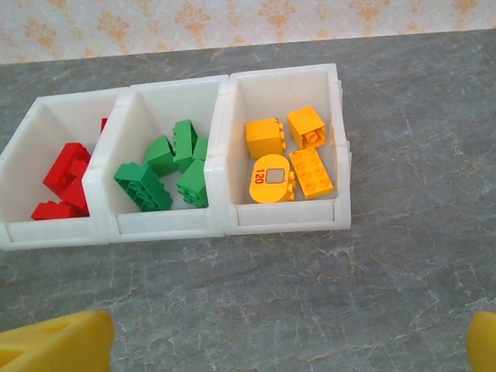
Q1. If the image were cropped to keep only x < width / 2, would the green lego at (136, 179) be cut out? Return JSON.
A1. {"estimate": "no"}

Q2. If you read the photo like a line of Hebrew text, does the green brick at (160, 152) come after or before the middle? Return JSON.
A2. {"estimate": "after"}

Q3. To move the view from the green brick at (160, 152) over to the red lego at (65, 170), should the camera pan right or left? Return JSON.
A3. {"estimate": "left"}

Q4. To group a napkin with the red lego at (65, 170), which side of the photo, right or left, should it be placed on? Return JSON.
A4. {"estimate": "left"}

